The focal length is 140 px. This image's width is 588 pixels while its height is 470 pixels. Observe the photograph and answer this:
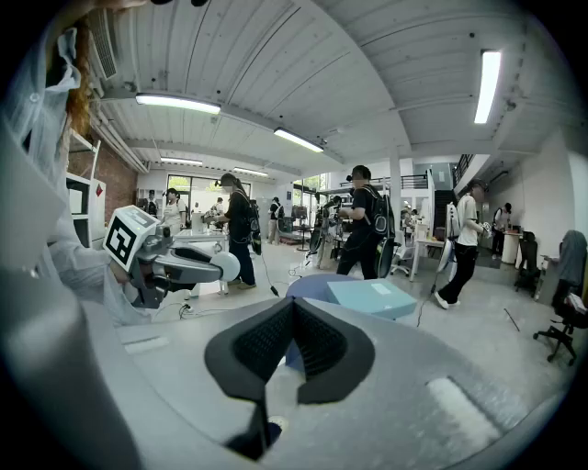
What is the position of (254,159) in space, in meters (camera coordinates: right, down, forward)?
(-1.159, -1.957, 3.561)

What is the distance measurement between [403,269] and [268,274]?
97.02 inches

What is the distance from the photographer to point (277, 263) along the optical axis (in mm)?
2745

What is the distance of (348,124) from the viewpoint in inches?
77.78

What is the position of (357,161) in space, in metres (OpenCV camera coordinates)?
(1.616, -1.772, 3.226)

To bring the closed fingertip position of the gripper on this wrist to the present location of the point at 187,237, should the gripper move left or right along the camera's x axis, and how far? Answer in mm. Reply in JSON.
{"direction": "left", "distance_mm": 1129}

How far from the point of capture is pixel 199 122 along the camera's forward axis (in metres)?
1.787

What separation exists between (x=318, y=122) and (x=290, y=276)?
8.679 ft

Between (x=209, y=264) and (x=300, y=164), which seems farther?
(x=300, y=164)

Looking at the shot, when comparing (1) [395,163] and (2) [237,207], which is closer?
(2) [237,207]

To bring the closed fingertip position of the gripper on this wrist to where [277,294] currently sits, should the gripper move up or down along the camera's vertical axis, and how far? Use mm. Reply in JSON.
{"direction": "down", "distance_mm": 707}

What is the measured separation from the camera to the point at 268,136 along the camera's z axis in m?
2.469

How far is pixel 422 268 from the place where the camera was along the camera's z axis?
2.253 metres

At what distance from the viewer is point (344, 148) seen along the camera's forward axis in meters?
2.864

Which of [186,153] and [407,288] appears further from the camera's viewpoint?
[186,153]

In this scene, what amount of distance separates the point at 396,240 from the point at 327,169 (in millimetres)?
2974

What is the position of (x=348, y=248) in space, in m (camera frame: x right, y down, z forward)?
(0.537, 0.193, 1.347)

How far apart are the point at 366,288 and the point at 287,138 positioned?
2.430 meters

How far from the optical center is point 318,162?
147.25 inches

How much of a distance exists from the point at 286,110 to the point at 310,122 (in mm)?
487

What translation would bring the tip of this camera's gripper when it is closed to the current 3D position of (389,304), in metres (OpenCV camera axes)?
(0.329, 0.206, 0.285)

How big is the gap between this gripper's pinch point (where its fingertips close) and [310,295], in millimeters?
525

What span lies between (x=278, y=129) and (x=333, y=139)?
1.306 meters

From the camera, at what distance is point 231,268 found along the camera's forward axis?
202mm

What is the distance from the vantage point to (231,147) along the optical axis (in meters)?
2.864

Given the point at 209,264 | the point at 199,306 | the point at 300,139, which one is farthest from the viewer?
the point at 300,139

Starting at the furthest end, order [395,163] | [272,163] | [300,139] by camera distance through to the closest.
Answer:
[272,163] → [395,163] → [300,139]
